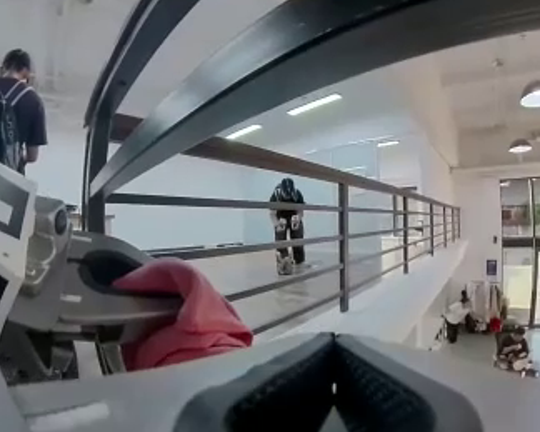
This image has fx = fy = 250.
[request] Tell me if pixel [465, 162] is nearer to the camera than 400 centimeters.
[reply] no
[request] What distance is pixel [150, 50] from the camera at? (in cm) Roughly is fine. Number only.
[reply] 32
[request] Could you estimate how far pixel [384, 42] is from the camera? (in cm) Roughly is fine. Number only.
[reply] 8
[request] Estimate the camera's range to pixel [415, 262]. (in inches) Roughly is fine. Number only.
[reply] 109
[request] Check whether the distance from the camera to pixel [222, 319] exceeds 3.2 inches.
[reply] yes
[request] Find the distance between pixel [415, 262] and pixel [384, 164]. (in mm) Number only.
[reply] 2355
